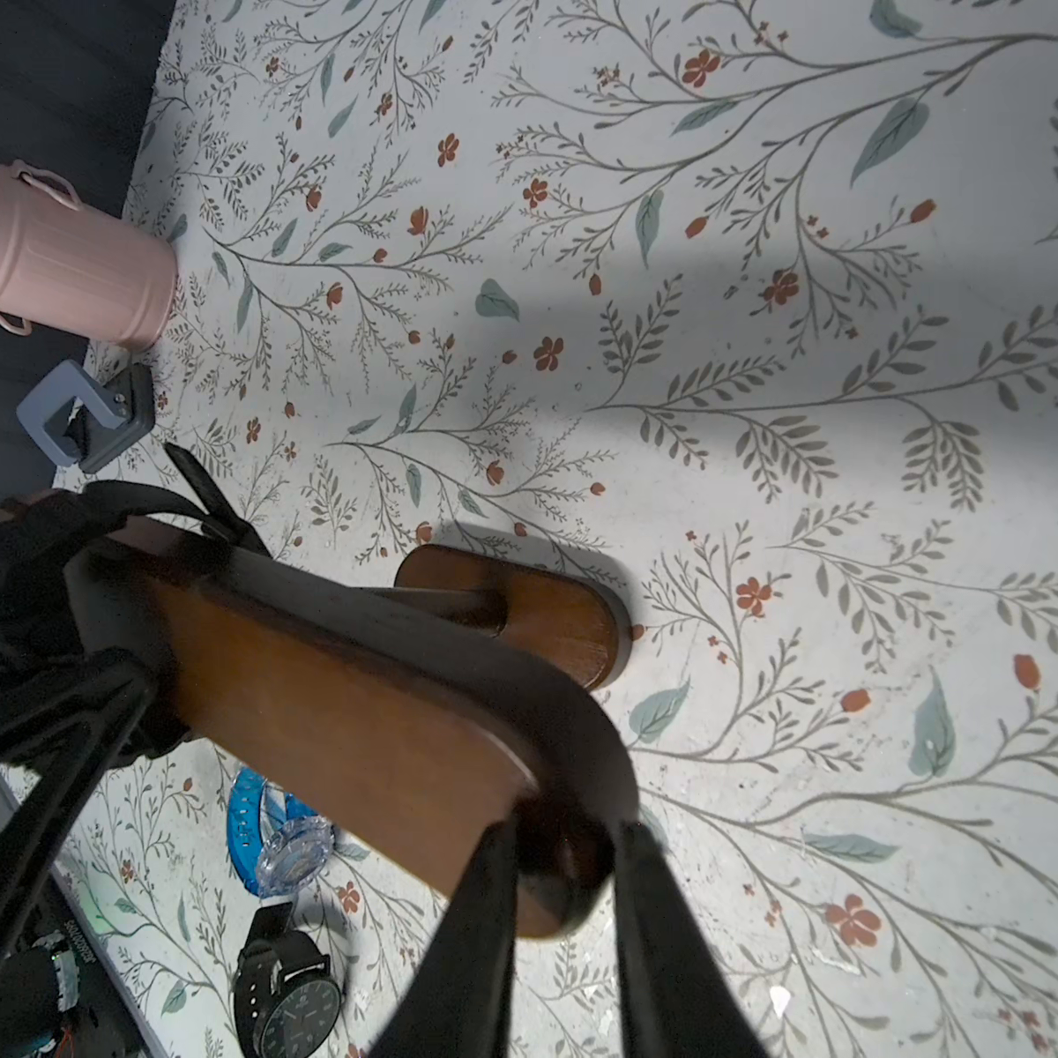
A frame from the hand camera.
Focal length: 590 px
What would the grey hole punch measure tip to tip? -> About 11.2 cm, I think.
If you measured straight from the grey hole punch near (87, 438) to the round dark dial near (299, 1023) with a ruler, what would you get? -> It comes to 44.9 cm.
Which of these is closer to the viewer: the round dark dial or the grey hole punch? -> Looks like the round dark dial.
